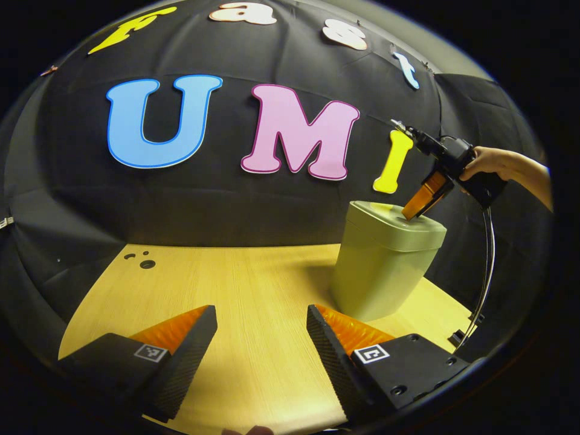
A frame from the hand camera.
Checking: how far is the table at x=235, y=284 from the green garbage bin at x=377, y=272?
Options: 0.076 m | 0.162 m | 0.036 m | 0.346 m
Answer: 0.346 m
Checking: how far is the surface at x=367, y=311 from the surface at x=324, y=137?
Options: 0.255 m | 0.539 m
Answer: 0.539 m
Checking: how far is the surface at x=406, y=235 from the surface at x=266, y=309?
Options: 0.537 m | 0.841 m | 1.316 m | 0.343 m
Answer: 0.343 m
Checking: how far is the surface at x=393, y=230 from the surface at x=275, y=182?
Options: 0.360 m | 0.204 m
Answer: 0.360 m
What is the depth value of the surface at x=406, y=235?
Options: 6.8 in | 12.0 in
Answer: 12.0 in
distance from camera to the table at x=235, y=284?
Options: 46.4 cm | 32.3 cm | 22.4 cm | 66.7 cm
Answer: 46.4 cm
